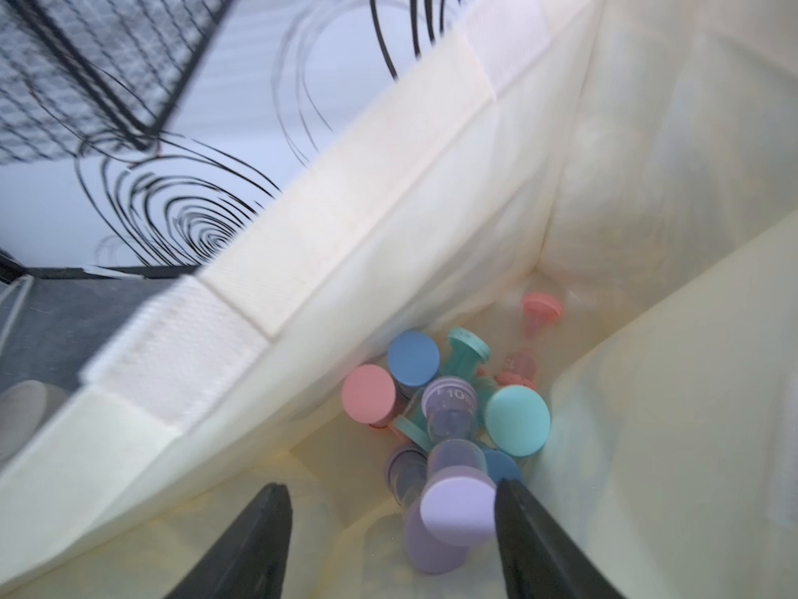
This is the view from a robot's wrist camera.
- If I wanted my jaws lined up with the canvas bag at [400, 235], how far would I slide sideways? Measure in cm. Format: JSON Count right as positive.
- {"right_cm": 0.2}
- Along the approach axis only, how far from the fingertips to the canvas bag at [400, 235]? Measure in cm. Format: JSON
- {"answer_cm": 8.0}
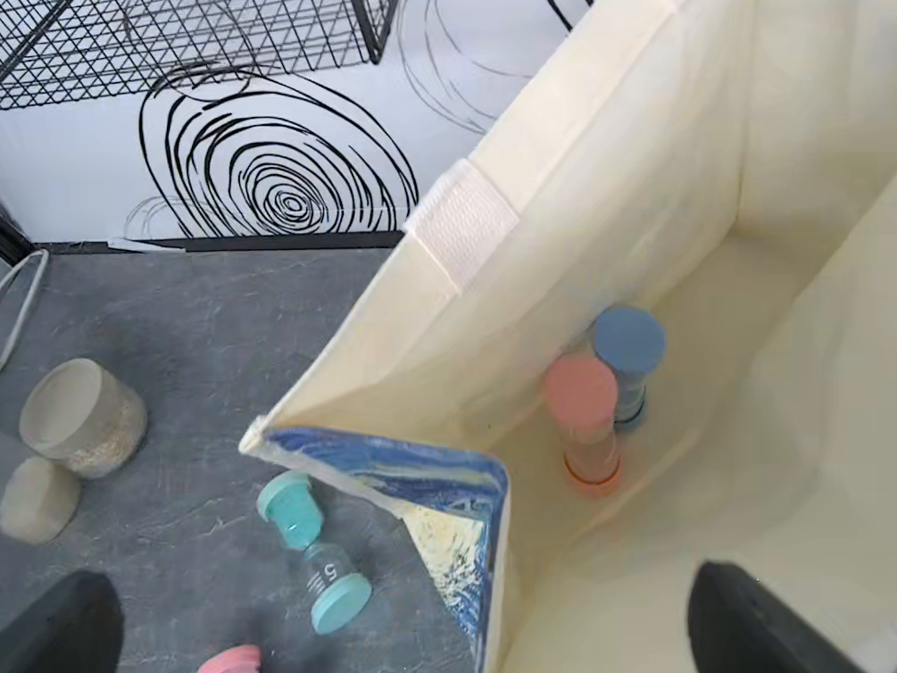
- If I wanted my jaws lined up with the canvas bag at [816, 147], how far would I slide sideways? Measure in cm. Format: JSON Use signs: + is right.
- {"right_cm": 25.3}
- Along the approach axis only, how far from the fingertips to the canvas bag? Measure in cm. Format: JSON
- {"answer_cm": 30.0}
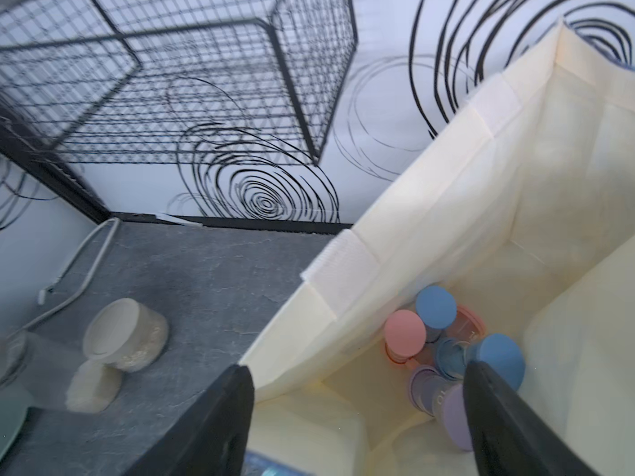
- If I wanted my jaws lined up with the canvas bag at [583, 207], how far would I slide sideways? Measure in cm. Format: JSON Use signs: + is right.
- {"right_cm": 22.8}
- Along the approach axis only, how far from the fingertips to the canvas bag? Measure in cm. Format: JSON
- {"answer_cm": 21.4}
